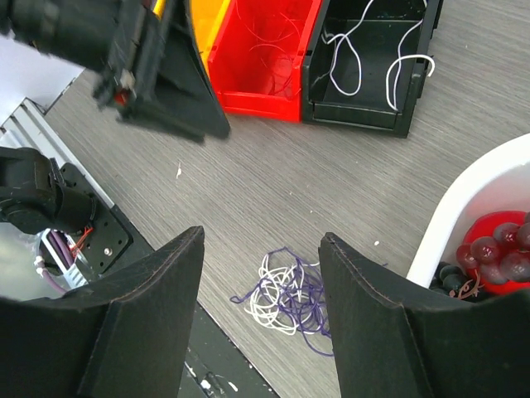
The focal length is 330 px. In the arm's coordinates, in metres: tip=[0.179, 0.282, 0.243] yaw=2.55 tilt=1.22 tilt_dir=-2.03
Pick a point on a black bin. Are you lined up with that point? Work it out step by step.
Black bin: pixel (389, 18)
Where the gripper would land if lowered vertically: (333, 278)
Gap right in the picture ≈ 0.093 m
Gap up in the picture ≈ 0.313 m
Picture right, in the arm's axes = (cos(yaw), sin(yaw)) = (cos(2.55), sin(2.55)) = (-0.830, 0.558)
Picture up, in the arm's axes = (-sin(yaw), cos(yaw)) = (-0.558, -0.830)
Move = gap right × picture right + gap up × picture up = 0.093 × (-0.830, 0.558) + 0.313 × (-0.558, -0.830) = (-0.252, -0.208) m
Goal = tip + move = (0.179, 0.282) + (-0.252, -0.208) = (-0.073, 0.074) m
Length of the move = √((-0.252)² + (-0.208)²) = 0.327 m
Lined up (within 0.02 m)? 0.327 ≥ 0.02, so no
